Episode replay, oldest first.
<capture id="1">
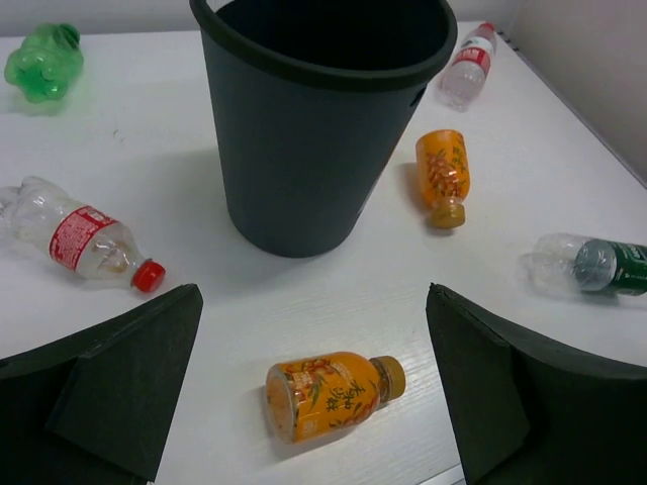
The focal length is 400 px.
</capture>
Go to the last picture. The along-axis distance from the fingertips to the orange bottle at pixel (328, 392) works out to 0.028 m.
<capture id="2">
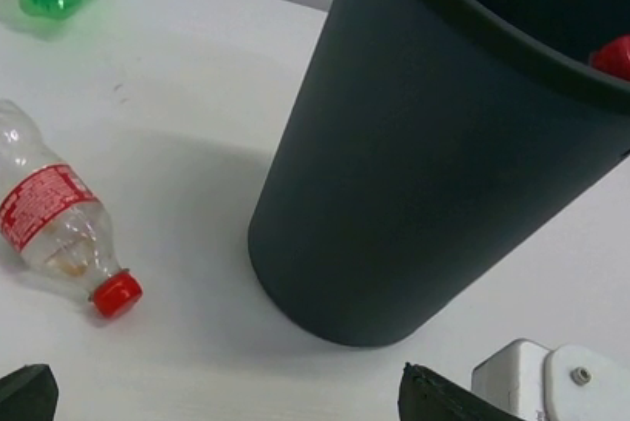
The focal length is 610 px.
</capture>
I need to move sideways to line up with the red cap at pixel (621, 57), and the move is 0.200 m to the right.
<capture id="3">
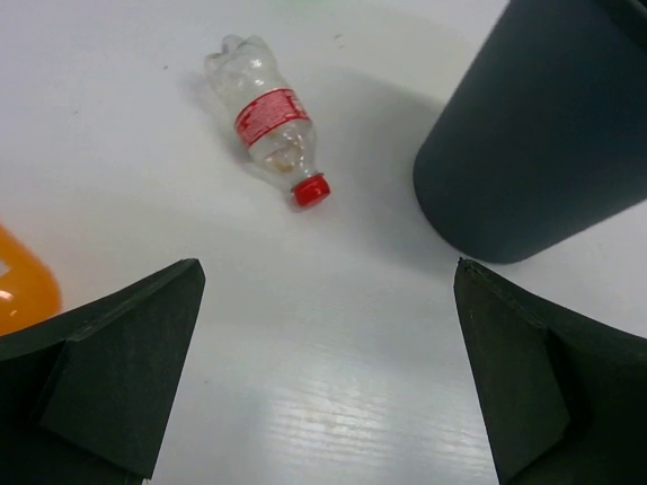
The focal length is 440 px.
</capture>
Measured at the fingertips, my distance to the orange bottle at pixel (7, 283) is 0.207 m.
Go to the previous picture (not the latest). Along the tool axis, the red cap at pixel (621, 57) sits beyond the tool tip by 0.209 m.
